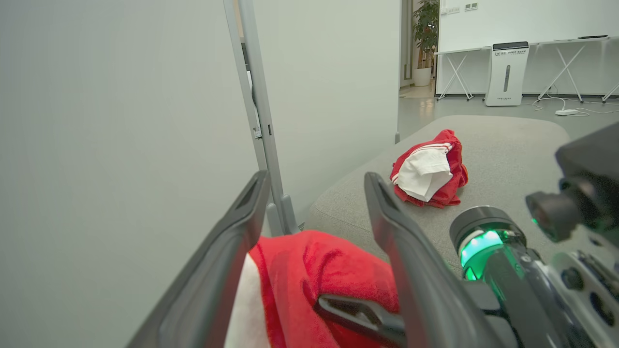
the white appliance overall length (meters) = 0.7
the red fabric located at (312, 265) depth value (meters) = 0.1
